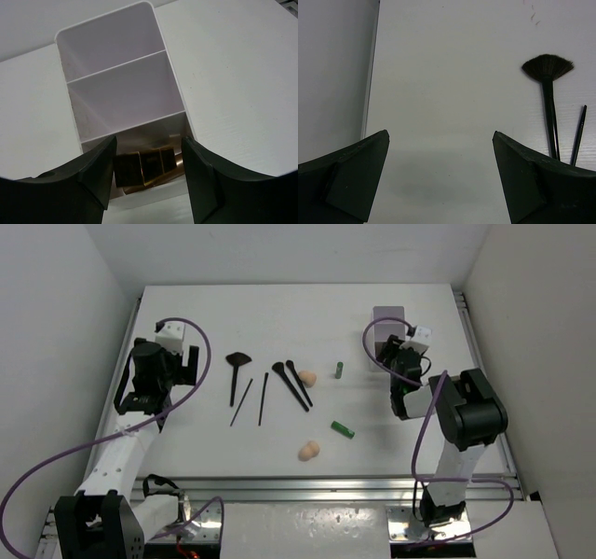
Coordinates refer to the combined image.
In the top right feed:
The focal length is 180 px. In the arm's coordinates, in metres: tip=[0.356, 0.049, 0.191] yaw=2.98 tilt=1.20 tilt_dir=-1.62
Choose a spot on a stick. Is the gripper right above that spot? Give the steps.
Stick: pixel (579, 133)
Where the gripper would land: (473, 153)
Error right in the image: about 0.166 m
Error up in the image: about 0.025 m
Image right, in the arm's axes = (cos(yaw), sin(yaw)) = (cos(2.98), sin(2.98)) = (-0.987, 0.161)
Image up, in the arm's axes = (-sin(yaw), cos(yaw)) = (-0.161, -0.987)
Move = error right * image right + error up * image up = 0.166 * (-0.987, 0.161) + 0.025 * (-0.161, -0.987) = (-0.168, 0.002) m
New position = tip + move = (0.356, 0.049) + (-0.168, 0.002) = (0.188, 0.051) m
Distance to move = sqrt((-0.168)^2 + 0.002^2) = 0.168 m
Lined up (within 0.02 m)? 0.168 >= 0.02, so no
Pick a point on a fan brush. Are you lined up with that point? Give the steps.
Fan brush: pixel (547, 70)
Where the gripper would land: (473, 153)
Error right in the image: about 0.135 m
Error up in the image: about 0.134 m
Image right, in the arm's axes = (cos(yaw), sin(yaw)) = (cos(2.98), sin(2.98)) = (-0.987, 0.161)
Image up, in the arm's axes = (-sin(yaw), cos(yaw)) = (-0.161, -0.987)
Move = error right * image right + error up * image up = 0.135 * (-0.987, 0.161) + 0.134 * (-0.161, -0.987) = (-0.155, -0.111) m
New position = tip + move = (0.356, 0.049) + (-0.155, -0.111) = (0.201, -0.062) m
Distance to move = sqrt((-0.155)^2 + (-0.111)^2) = 0.191 m
Lined up (within 0.02 m)? 0.191 >= 0.02, so no
